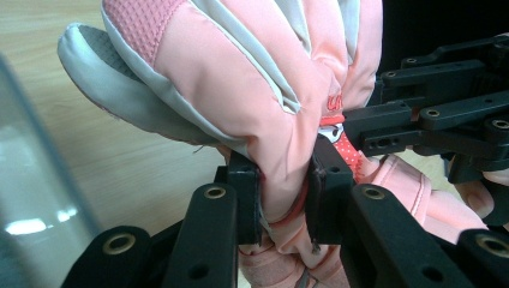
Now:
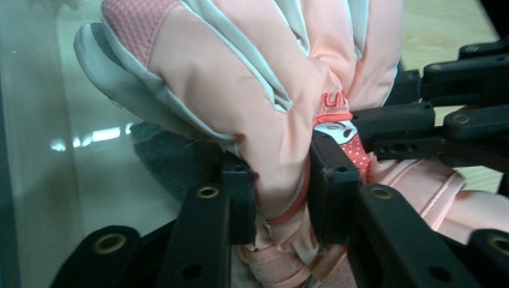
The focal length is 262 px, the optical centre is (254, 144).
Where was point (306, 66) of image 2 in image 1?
moved
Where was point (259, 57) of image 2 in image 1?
moved
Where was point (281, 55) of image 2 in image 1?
moved
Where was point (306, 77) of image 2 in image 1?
moved
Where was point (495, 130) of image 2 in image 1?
moved
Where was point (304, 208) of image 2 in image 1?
moved
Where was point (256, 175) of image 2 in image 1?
moved
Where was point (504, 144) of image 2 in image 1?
moved
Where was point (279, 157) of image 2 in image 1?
moved
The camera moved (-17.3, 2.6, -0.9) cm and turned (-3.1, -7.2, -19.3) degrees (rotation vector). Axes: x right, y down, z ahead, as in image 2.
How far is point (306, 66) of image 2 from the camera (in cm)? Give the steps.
Same point in image 1: it moved, so can't triangulate
Depth by eye ≈ 8.0 cm
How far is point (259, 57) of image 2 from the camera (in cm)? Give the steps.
Same point in image 1: it moved, so can't triangulate
Depth by eye ≈ 7.4 cm
